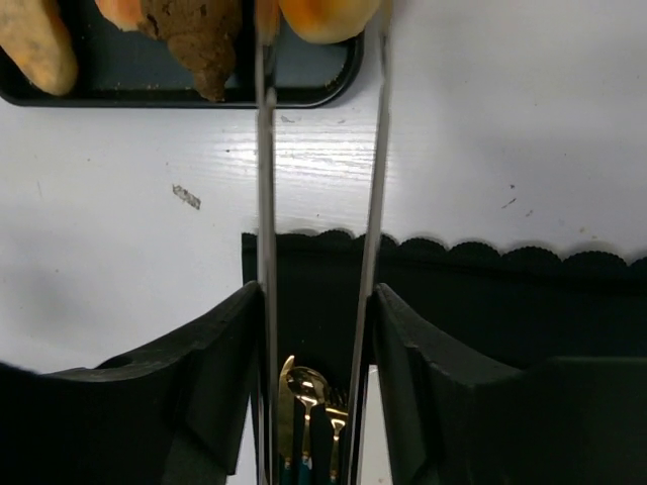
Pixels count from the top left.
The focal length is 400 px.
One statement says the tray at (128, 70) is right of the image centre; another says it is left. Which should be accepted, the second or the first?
The second.
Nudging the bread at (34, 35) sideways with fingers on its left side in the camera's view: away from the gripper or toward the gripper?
Toward the gripper.
